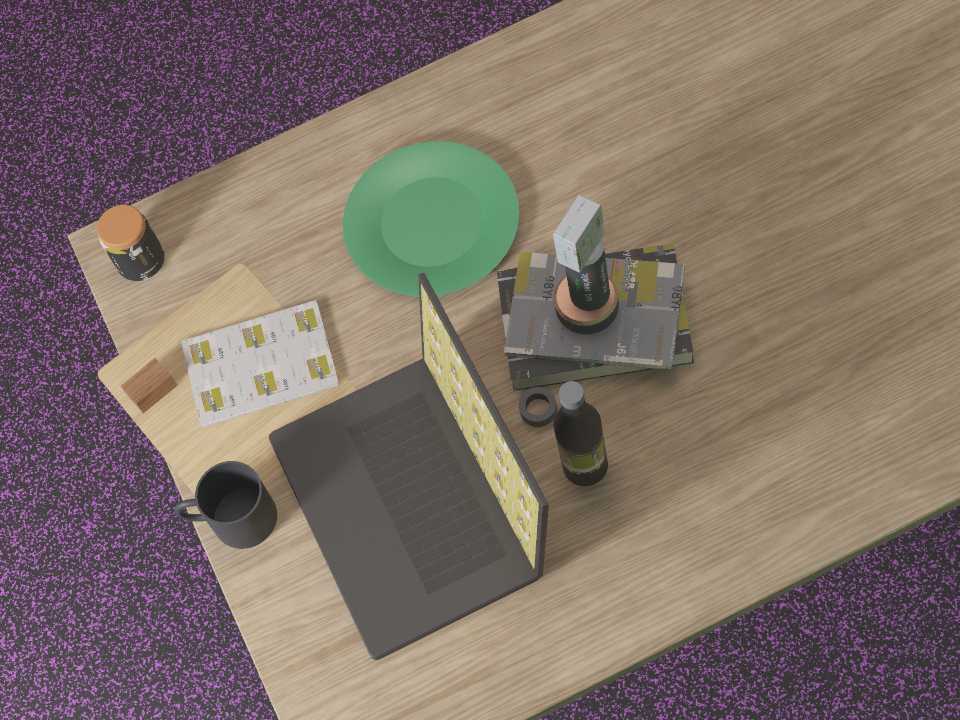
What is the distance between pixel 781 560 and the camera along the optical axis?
239.2 cm

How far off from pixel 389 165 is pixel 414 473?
47.9 cm

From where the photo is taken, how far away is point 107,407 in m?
3.628

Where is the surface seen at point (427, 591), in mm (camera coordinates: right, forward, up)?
(-67, 2419, -297)

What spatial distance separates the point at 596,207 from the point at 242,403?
0.588 meters

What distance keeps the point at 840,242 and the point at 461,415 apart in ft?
1.894

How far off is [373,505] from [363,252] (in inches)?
15.00

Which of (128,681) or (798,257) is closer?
(798,257)

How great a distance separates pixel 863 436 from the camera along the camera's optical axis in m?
2.451

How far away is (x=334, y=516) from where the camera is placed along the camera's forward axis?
2481mm

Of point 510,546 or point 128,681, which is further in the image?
point 128,681

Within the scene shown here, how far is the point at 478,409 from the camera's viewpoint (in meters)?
2.347

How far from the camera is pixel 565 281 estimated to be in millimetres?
2509

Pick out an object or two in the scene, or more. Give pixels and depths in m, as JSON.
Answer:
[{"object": "bottle", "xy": [579, 437], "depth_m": 2.335}, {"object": "book", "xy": [259, 363], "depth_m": 2.595}]

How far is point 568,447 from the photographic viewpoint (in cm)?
235.8

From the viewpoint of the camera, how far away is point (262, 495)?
7.960 ft

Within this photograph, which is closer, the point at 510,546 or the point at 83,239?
the point at 510,546

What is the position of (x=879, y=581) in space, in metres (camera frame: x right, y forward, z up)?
(0.697, 3.292, -0.386)
